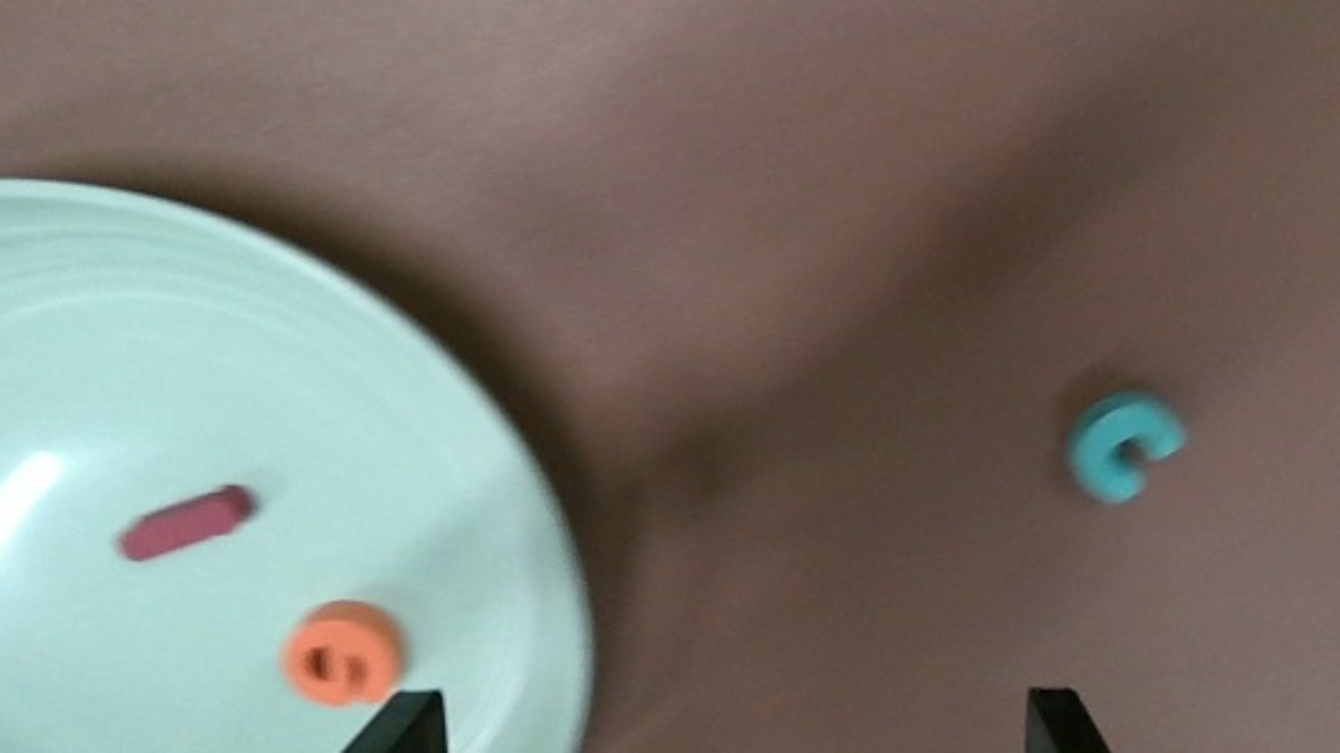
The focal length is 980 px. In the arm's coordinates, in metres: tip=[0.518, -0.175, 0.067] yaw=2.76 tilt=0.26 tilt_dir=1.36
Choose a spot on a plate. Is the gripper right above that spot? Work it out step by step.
Plate: at (178, 360)
Going straight down, the gripper lands at: (742, 500)
Gap right in the picture ≈ -0.118 m
Gap up in the picture ≈ 0.043 m
Picture right, in the arm's axes = (cos(yaw), sin(yaw)) = (cos(2.76), sin(2.76)) = (-0.928, 0.372)
Picture up, in the arm's axes = (-sin(yaw), cos(yaw)) = (-0.372, -0.928)
Move = gap right × picture right + gap up × picture up = -0.118 × (-0.928, 0.372) + 0.043 × (-0.372, -0.928) = (0.094, -0.084) m
Goal = tip + move = (0.518, -0.175) + (0.094, -0.084) = (0.612, -0.259) m
Length of the move = √(0.094² + (-0.084)²) = 0.126 m
Lined up (within 0.02 m)? 0.126 ≥ 0.02, so no
